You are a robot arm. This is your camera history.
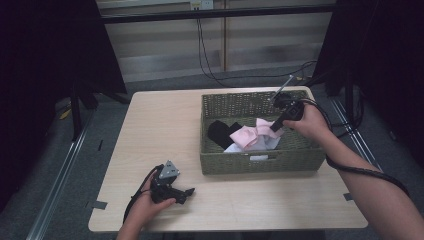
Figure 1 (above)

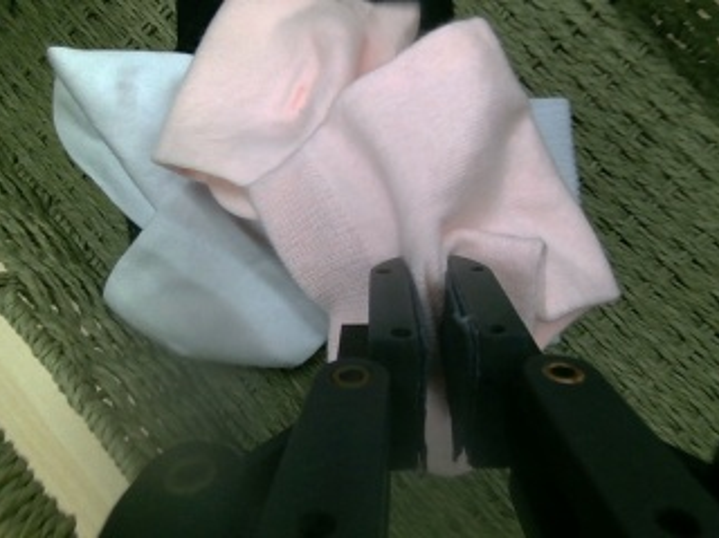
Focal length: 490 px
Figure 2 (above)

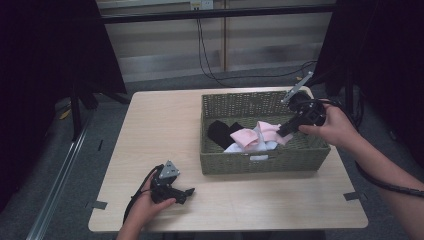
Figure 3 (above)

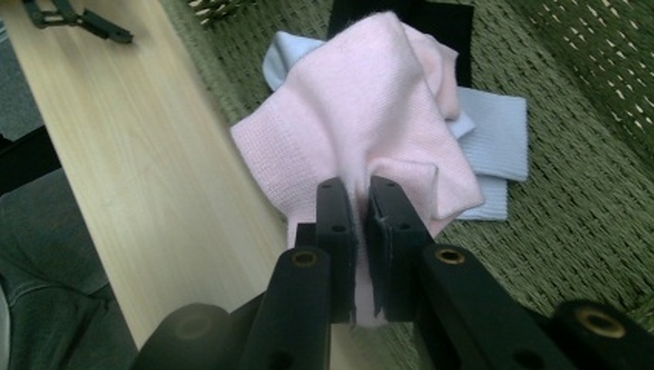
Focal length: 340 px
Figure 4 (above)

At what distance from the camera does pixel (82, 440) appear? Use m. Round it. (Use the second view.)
0.23 m

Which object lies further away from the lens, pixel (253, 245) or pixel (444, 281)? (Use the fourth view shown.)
pixel (253, 245)

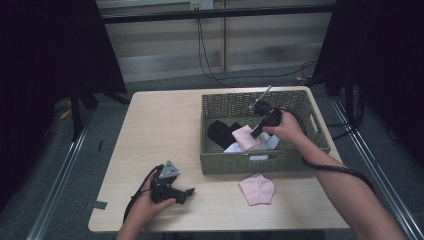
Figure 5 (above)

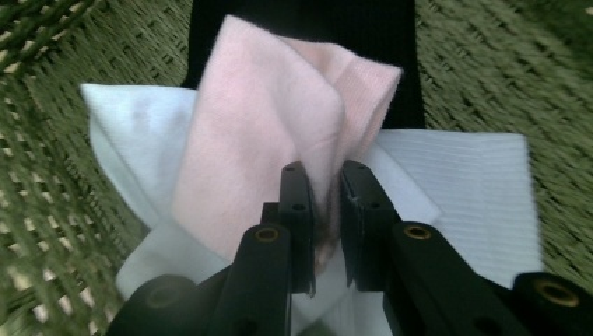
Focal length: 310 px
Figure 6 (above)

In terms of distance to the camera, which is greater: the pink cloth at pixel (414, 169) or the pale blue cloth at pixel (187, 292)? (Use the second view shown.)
the pale blue cloth

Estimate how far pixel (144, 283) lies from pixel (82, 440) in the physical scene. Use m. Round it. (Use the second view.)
0.09 m

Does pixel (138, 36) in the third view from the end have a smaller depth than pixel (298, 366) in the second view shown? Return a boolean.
false

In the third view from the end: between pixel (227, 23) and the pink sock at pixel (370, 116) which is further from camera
pixel (227, 23)

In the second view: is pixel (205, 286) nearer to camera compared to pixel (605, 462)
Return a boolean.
false

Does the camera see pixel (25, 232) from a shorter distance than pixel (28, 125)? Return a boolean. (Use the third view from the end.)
true

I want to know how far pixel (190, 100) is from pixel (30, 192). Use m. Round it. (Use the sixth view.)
0.09 m

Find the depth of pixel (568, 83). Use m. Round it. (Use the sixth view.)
0.14 m

